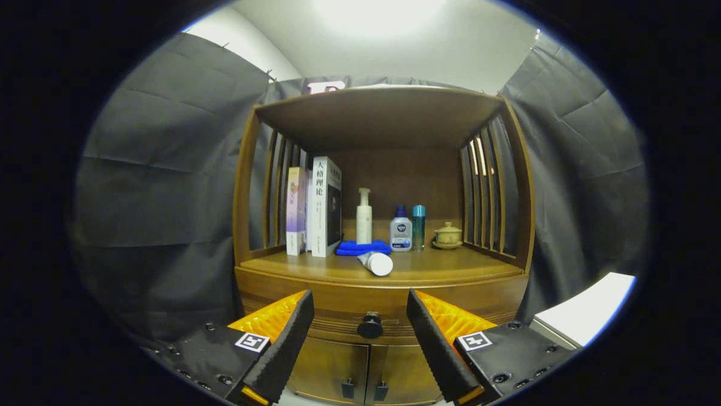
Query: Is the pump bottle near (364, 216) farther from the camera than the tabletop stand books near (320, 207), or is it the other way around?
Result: the pump bottle
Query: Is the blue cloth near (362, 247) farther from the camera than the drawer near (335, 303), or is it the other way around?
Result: the blue cloth
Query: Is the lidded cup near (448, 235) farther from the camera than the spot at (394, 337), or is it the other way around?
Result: the lidded cup near (448, 235)
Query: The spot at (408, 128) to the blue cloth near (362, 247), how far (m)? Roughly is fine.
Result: roughly 0.37m
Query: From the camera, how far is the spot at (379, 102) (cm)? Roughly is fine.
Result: roughly 36cm
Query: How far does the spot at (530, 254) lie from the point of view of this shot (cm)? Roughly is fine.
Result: roughly 23cm
